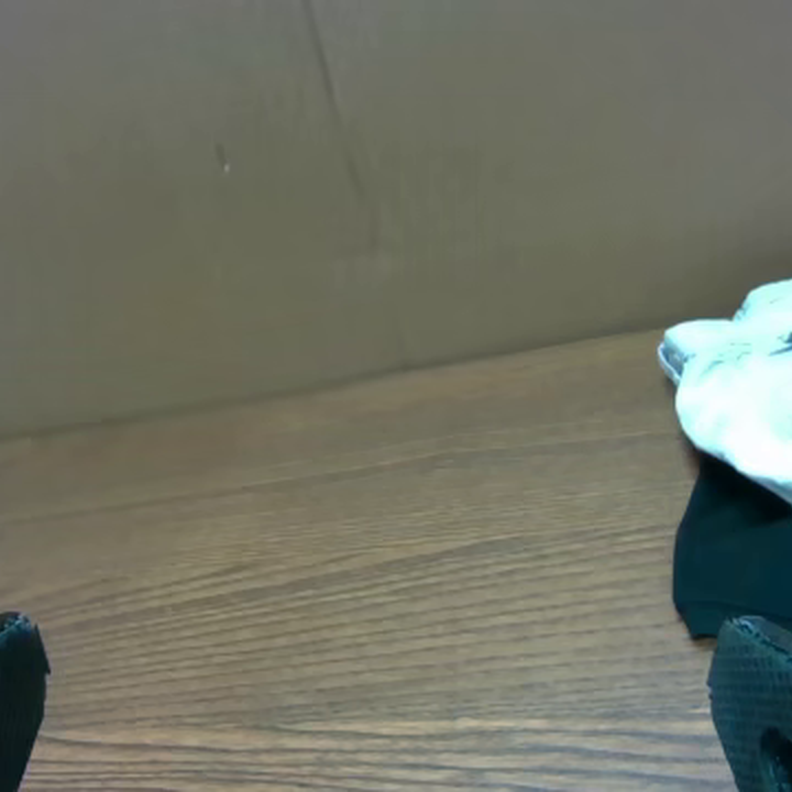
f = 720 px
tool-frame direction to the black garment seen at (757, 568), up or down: down
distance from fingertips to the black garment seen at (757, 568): 0.283 meters
